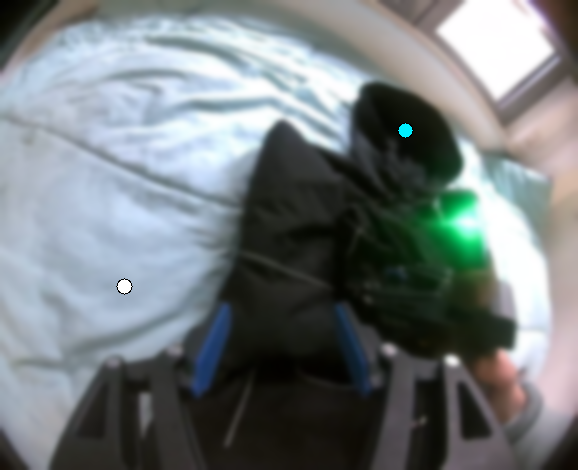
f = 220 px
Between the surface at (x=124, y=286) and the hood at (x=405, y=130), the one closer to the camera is the surface at (x=124, y=286).
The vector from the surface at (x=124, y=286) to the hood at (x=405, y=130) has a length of 42.6 cm.
